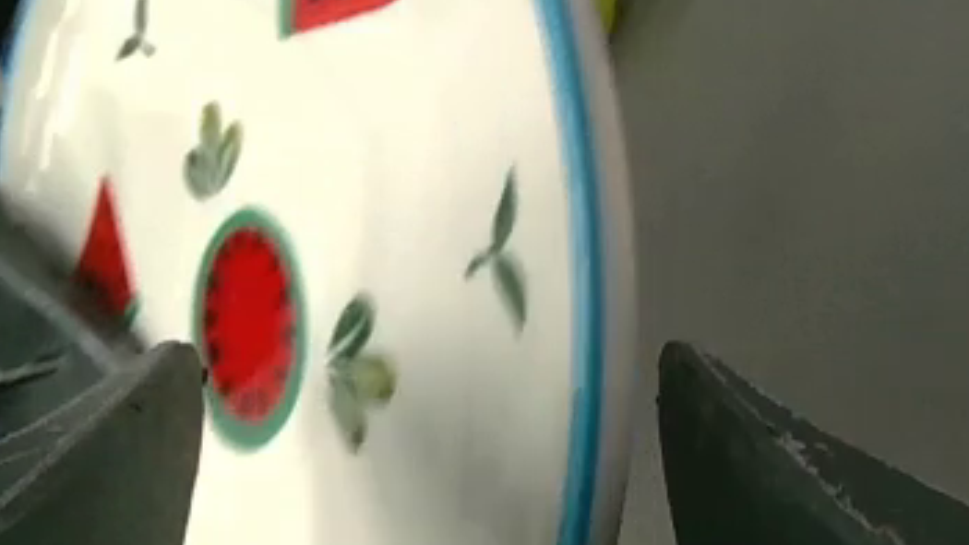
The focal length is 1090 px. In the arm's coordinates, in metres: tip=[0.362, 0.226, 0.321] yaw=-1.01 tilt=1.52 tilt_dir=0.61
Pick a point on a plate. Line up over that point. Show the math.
Plate: at (311, 128)
Where the gripper would land: (429, 366)
Gap right in the image ≈ -0.012 m
Gap up in the image ≈ 0.041 m
Image right, in the arm's axes = (cos(yaw), sin(yaw)) = (cos(-1.01), sin(-1.01)) = (0.532, -0.847)
Image up, in the arm's axes = (-sin(yaw), cos(yaw)) = (0.847, 0.532)
Move = gap right × image right + gap up × image up = -0.012 × (0.532, -0.847) + 0.041 × (0.847, 0.532) = (0.028, 0.032) m
Goal = tip + move = (0.362, 0.226) + (0.028, 0.032) = (0.390, 0.258) m
Distance to move = √(0.028² + 0.032²) = 0.043 m
Lined up to begin with (within 0.02 m)? 0.043 ≥ 0.02, so no
